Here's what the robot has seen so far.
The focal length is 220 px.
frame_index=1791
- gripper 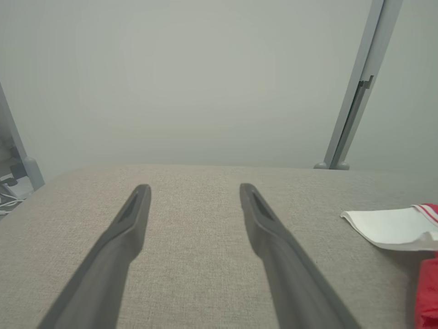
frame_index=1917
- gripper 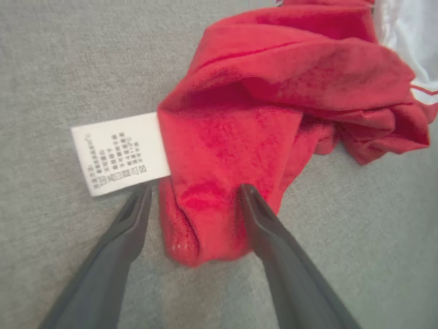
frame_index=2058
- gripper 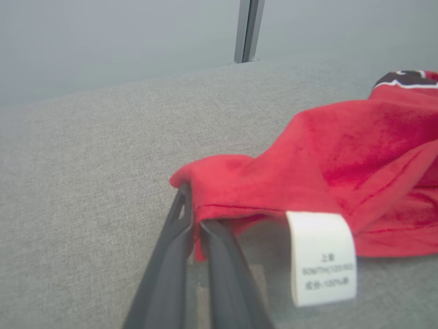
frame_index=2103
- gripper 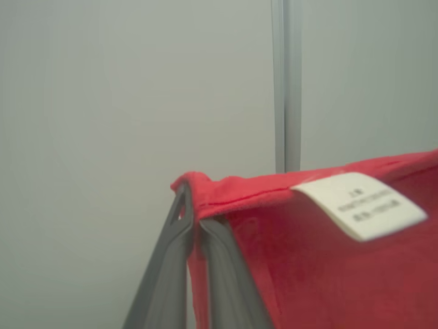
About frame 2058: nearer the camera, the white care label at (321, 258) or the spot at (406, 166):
white care label at (321, 258)
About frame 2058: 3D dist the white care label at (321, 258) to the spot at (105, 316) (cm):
10.3
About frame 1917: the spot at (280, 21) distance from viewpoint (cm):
11.1
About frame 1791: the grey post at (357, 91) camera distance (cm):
66.3
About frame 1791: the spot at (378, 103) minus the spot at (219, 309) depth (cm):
48.9
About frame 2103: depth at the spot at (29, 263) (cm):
39.6
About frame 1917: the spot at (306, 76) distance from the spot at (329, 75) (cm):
1.4
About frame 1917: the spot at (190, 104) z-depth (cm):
9.7
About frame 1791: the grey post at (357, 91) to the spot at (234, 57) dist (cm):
36.3
